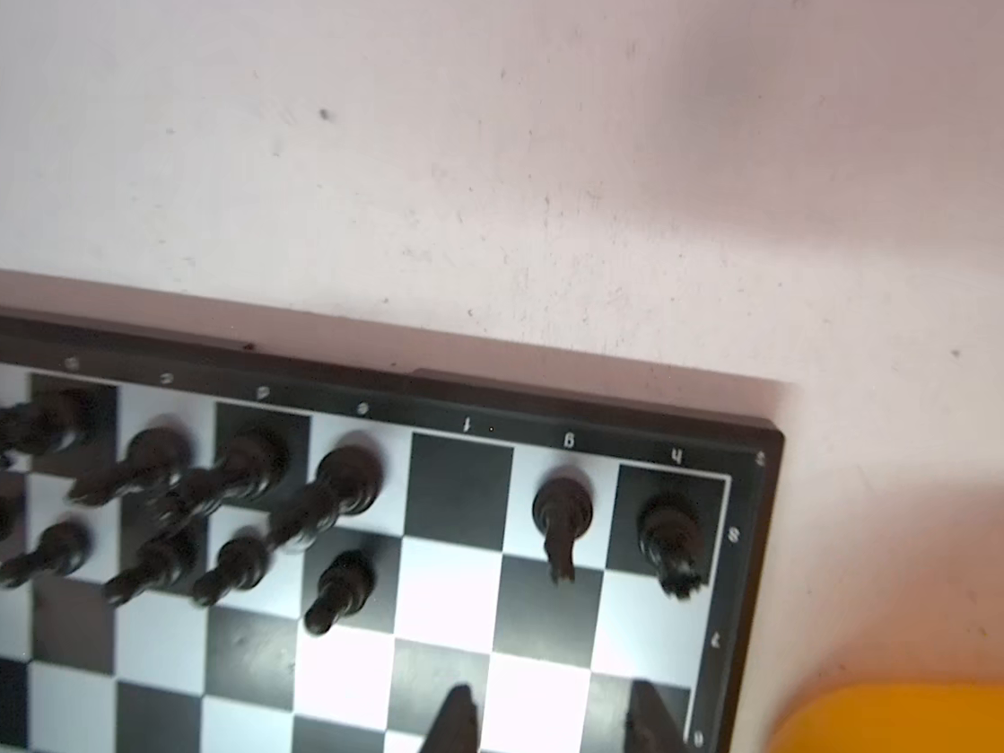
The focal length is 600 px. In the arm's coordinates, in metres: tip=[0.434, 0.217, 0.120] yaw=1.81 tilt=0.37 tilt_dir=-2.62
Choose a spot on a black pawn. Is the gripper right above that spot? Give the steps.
Black pawn: at (64, 545)
Going straight down, the gripper lands at: (563, 546)
Offset right in the picture ≈ -0.160 m
Offset up in the picture ≈ -0.012 m
Picture right, in the arm's axes = (cos(yaw), sin(yaw)) = (cos(1.81), sin(1.81)) = (-0.237, 0.972)
Picture up, in the arm's axes = (-sin(yaw), cos(yaw)) = (-0.972, -0.237)
Move = offset right × picture right + offset up × picture up = -0.160 × (-0.237, 0.972) + (-0.012) × (-0.972, -0.237) = (0.050, -0.153) m
Target = tip + move = (0.434, 0.217) + (0.050, -0.153) = (0.484, 0.064) m
Length of the move = √(0.050² + (-0.153)²) = 0.161 m
Lined up (within 0.02 m)? 0.161 ≥ 0.02, so no
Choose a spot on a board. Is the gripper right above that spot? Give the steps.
Board: at (171, 750)
Going straight down, the gripper lands at: (563, 546)
Offset right in the picture ≈ -0.135 m
Offset up in the picture ≈ -0.082 m
Picture right, in the arm's axes = (cos(yaw), sin(yaw)) = (cos(1.81), sin(1.81)) = (-0.237, 0.972)
Picture up, in the arm's axes = (-sin(yaw), cos(yaw)) = (-0.972, -0.237)
Move = offset right × picture right + offset up × picture up = -0.135 × (-0.237, 0.972) + (-0.082) × (-0.972, -0.237) = (0.112, -0.112) m
Target = tip + move = (0.434, 0.217) + (0.112, -0.112) = (0.546, 0.105) m
Length of the move = √(0.112² + (-0.112)²) = 0.158 m
Lined up (within 0.02 m)? 0.158 ≥ 0.02, so no
